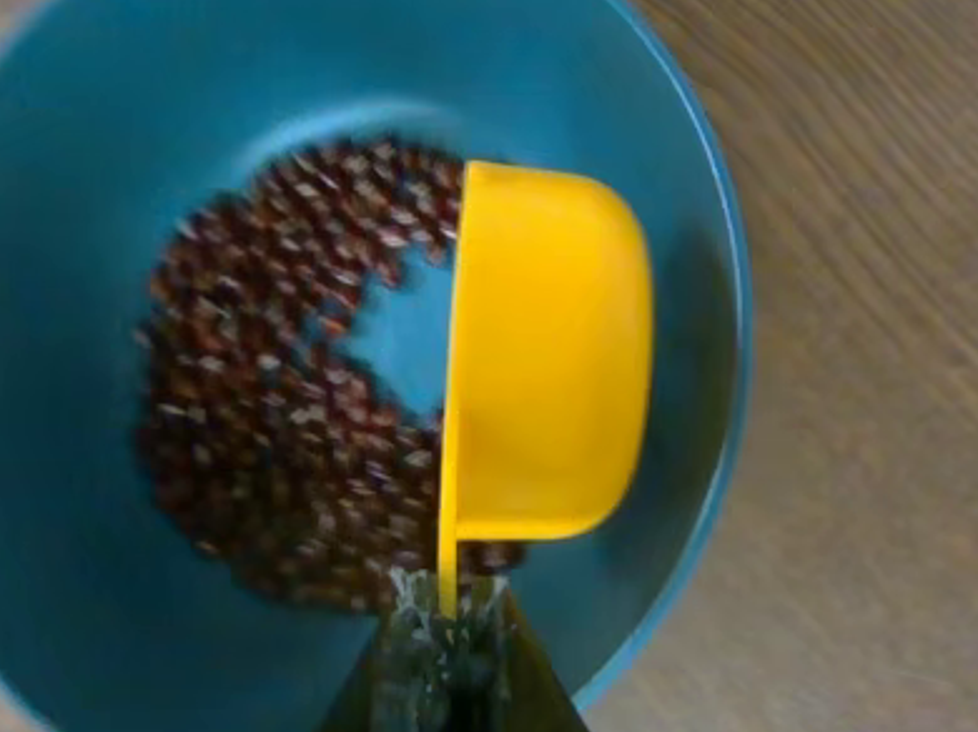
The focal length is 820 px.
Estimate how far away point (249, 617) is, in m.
0.191
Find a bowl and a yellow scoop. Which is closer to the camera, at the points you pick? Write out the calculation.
Bowl: at (317, 8), depth: about 18.4 cm
Yellow scoop: at (547, 402), depth: about 11.4 cm
Comparison: 11.4 < 18.4
Answer: yellow scoop
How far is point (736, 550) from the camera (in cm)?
21.8
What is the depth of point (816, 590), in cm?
21.3
